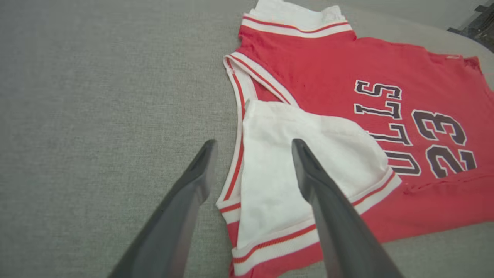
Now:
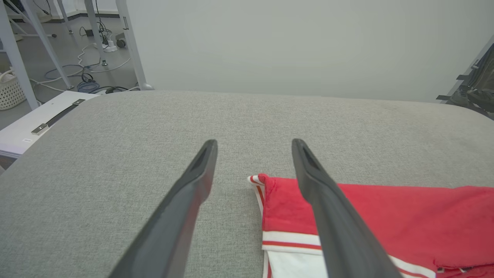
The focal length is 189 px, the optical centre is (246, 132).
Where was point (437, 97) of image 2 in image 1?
[448, 29]
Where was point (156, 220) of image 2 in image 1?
on the gripper
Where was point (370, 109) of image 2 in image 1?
[378, 19]
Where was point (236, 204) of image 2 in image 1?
[208, 92]
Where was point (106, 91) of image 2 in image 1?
out of view
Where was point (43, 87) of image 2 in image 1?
out of view
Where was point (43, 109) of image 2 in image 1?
out of view
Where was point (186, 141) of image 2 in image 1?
[151, 21]
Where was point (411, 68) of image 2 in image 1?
out of view
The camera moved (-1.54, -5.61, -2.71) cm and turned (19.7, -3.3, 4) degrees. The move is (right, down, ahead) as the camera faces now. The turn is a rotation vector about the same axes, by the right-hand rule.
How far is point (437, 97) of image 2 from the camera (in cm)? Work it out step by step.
Match in image 1: (448, 29)
Lens distortion: too large to triangulate
Depth by eye ~ 73.1 cm
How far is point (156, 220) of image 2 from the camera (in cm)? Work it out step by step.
Match in image 1: it moves with the camera, so can't triangulate
Depth by eye ~ 6.2 cm
